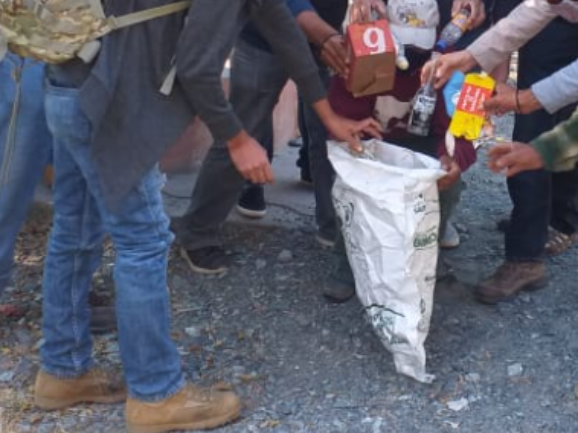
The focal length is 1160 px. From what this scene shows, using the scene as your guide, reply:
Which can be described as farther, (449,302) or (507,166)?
(449,302)

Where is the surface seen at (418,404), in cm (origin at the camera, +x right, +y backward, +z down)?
(44, -393, 63)

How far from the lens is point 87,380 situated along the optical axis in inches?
156

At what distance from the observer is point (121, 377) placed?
4145 mm

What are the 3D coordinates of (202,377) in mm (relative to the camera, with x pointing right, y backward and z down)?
(-287, -4143, 545)

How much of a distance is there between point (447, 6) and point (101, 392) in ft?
6.42

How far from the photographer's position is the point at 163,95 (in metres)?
3.37

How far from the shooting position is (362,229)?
390 cm

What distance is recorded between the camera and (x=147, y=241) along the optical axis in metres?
3.55

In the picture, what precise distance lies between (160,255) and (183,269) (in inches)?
51.1

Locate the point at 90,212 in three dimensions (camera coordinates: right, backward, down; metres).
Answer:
(-0.61, -3.80, -0.02)

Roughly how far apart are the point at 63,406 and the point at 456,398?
128 cm

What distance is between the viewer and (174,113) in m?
3.41

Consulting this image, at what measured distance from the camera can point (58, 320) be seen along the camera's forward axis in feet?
12.7

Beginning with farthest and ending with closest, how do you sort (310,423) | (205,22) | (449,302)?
(449,302) → (310,423) → (205,22)

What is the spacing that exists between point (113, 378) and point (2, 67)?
1.13 meters

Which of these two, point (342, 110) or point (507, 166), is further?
point (342, 110)

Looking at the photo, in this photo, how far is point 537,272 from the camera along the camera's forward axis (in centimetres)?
466

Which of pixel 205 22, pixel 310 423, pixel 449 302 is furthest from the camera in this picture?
pixel 449 302

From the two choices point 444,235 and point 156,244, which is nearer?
point 156,244

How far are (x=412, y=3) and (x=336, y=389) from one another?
145 cm

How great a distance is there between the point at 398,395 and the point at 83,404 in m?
1.03

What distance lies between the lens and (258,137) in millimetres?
4919
